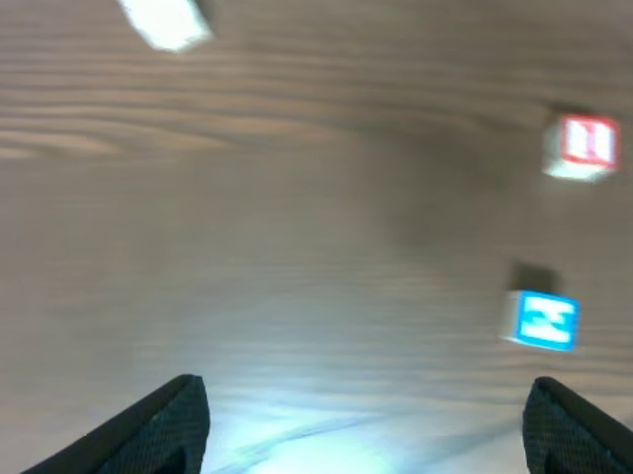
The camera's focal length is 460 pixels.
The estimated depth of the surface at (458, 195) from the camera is 29.5cm.
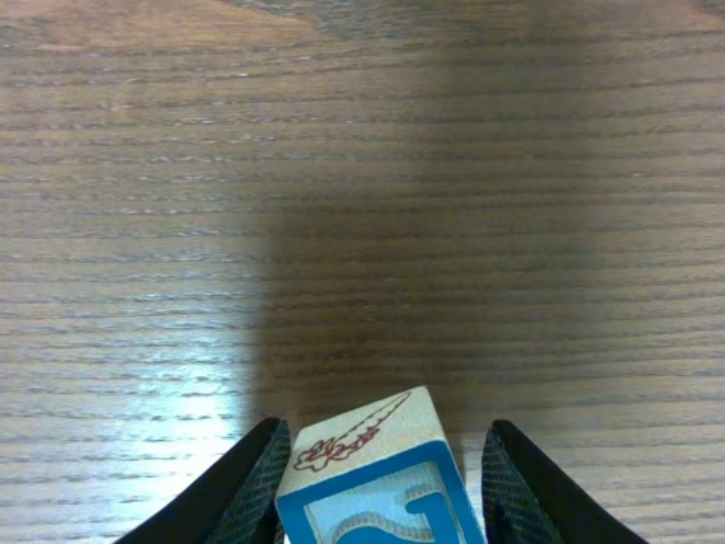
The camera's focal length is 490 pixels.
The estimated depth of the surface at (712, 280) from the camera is 10.7cm.
